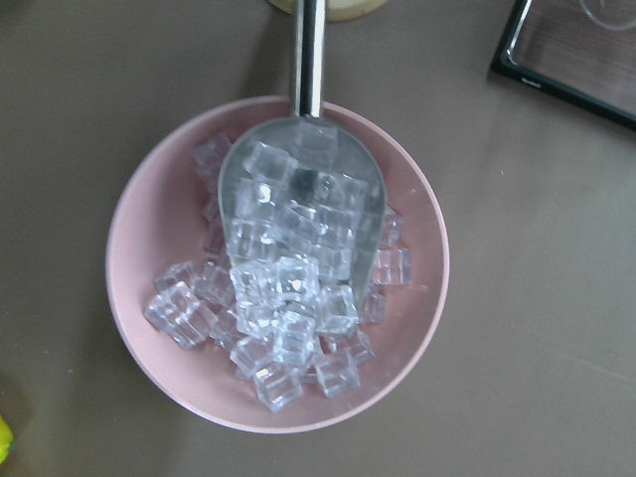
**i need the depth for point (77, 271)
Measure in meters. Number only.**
0.355

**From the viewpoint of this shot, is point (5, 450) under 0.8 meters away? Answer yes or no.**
yes

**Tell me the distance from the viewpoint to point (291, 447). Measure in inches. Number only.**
14.8

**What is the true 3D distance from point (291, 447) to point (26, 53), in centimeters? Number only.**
37.0

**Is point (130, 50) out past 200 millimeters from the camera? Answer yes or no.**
yes

